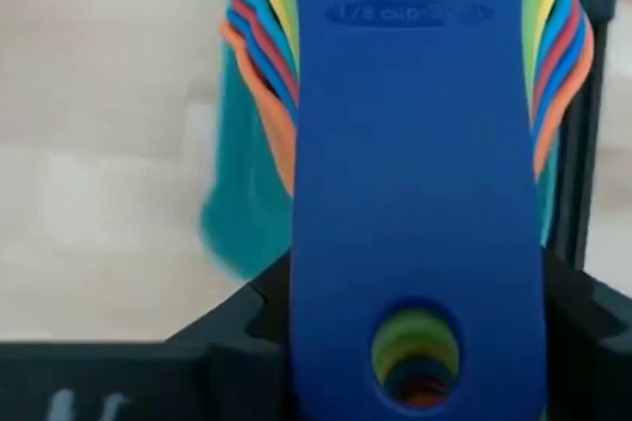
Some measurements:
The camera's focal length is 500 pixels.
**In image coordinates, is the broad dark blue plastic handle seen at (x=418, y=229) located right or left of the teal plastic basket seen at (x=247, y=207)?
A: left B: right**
B

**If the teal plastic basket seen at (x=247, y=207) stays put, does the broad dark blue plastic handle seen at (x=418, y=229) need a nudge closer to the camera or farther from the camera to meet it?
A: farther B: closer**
A

